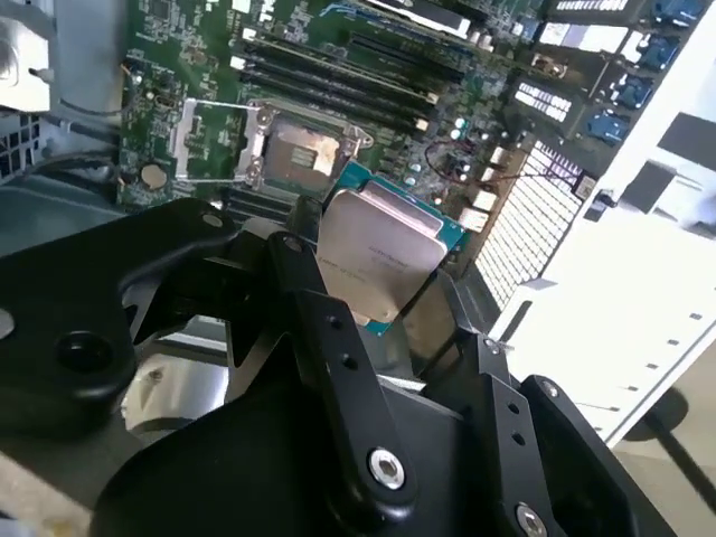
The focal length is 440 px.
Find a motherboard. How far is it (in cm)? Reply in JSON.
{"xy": [257, 95], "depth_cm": 34.1}
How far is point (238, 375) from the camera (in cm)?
9.9
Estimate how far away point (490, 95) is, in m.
0.348
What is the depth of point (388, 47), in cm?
32.6
